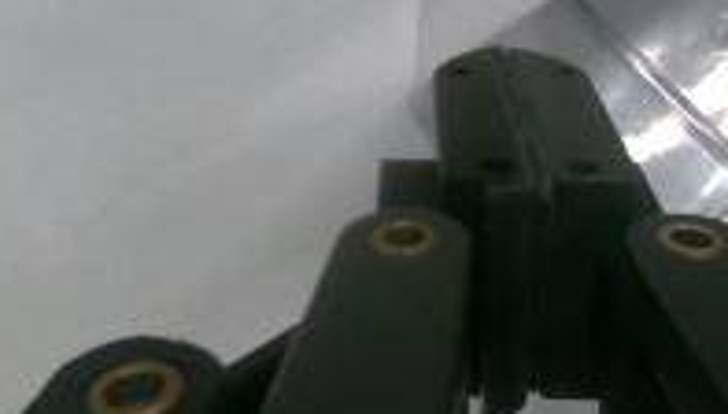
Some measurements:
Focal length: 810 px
Operator: What distance separates the point at (437,9) from the point at (715,297), in centimeters? No need to be exact. Return JSON.
Robot: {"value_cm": 10}
Operator: Say whether the point at (674,308) is located less than 3.2 centimetres from the camera that shot this. Return JSON.
Robot: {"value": false}
Operator: How far into the scene is the point at (419,57), counting from the camera, in centimeters? No need to be exact. Return JSON.
Robot: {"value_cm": 15}
Operator: What's the length of the vector from the point at (279,290) to the point at (674,308), in centimeters? No need to be exact. Return JSON.
Robot: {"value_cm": 8}
Operator: Out of the point at (526,238) and the point at (1,153), which one is the farther away? Return JSON.
Robot: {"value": "point at (1,153)"}
Operator: in the picture how much farther away the point at (437,9) is than the point at (715,297)
In centimeters, please. No need to be exact. Return JSON.
Robot: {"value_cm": 9}
Operator: Depth reading at the point at (279,290), in centimeters? No need to be exact. Return JSON.
Robot: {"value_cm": 13}
